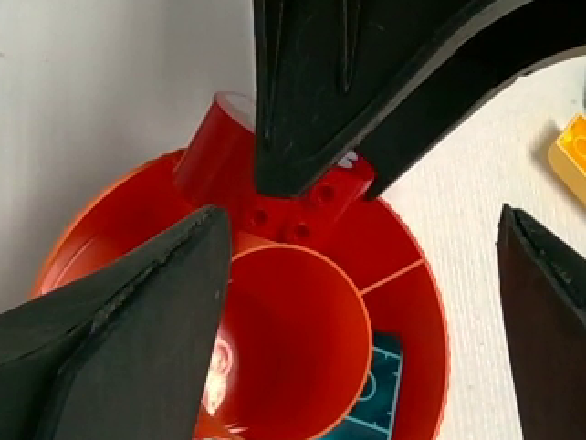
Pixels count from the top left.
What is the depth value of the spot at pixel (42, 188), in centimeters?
About 33.5 centimeters.

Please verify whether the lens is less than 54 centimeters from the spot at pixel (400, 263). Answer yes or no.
Yes

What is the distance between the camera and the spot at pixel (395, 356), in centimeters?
That's 29.3 centimeters.

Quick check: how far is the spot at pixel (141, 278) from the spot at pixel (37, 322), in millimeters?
The distance is about 19 millimeters.

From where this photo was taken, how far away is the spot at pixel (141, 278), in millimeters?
Somewhere near 108 millimeters.

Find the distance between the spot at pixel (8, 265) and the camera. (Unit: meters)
The camera is 0.324 meters from the spot at pixel (8, 265).

